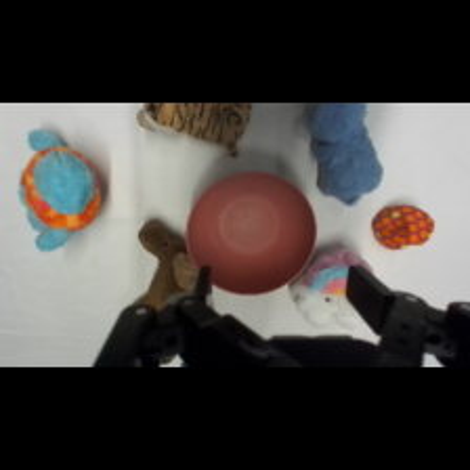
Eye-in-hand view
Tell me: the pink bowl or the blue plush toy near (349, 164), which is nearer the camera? The blue plush toy
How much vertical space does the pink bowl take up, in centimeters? About 5.5 centimeters
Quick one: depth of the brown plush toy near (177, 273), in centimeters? About 36.6 centimeters
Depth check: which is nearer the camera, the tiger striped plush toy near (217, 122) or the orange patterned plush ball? The tiger striped plush toy
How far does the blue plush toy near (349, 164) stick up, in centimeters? About 7.1 centimeters
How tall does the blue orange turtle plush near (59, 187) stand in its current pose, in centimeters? About 6.6 centimeters
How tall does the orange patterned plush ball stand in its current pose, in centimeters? About 6.3 centimeters
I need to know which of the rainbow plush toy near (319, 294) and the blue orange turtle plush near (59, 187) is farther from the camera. The rainbow plush toy
